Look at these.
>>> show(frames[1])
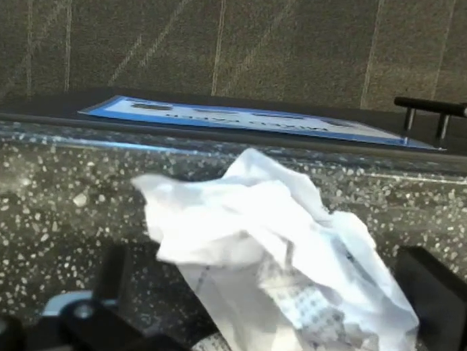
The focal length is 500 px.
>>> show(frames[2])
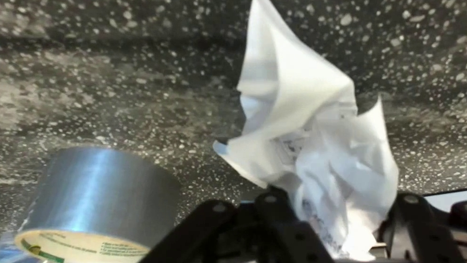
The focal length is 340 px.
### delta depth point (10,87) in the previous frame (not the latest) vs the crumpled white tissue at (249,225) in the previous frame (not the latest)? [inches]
Point (10,87) in the previous frame (not the latest) is farther by 32.8 inches.

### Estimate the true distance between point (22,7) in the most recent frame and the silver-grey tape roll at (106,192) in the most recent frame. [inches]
Just about 3.8 inches.

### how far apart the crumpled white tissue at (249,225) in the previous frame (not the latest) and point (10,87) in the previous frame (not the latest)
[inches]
Just about 38.6 inches.

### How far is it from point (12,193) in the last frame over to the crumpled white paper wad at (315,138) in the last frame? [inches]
Around 9.4 inches, point to point.

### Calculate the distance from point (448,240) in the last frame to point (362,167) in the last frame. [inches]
About 1.5 inches apart.

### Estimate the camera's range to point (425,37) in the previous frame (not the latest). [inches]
Somewhere near 42.0 inches.

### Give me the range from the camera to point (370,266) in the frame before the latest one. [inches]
That's 6.2 inches.

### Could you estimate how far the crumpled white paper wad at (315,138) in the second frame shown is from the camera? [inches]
It's 5.2 inches away.

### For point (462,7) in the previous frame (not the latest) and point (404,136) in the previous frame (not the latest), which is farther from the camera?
Point (462,7) in the previous frame (not the latest), I'd say.

